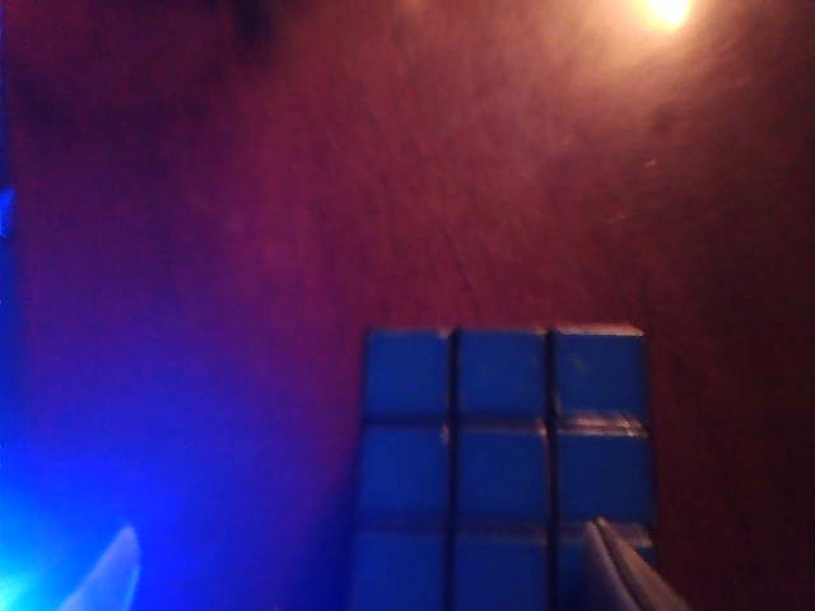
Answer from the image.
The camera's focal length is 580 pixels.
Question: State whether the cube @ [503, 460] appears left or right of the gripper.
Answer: Right, as far as I can tell.

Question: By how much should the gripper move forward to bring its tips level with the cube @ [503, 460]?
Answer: 0.018 m in the pointing direction.

